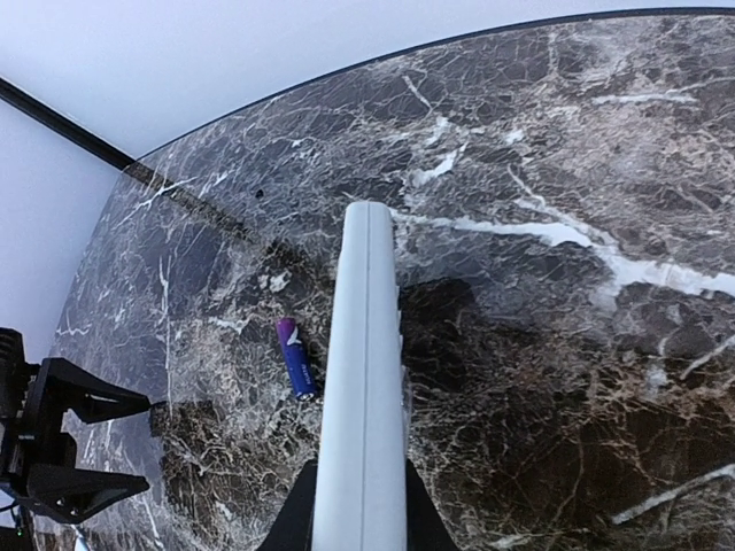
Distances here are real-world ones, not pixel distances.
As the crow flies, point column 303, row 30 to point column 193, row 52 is 5.6 inches.
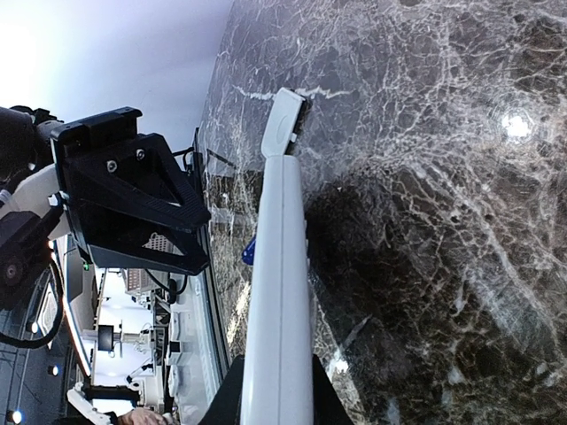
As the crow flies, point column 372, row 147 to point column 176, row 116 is 25.9 inches.
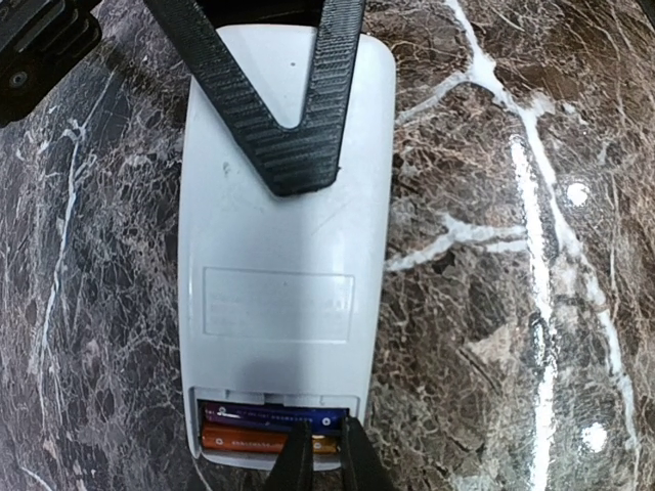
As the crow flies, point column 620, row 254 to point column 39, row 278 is 11.3 inches.
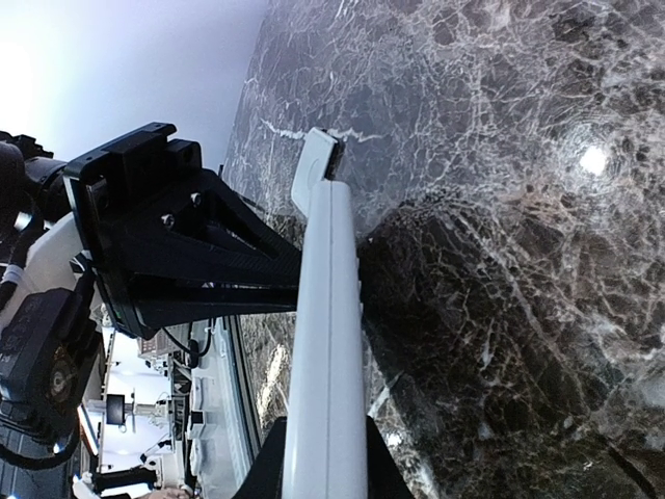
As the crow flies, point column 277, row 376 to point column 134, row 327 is 4.4 inches.
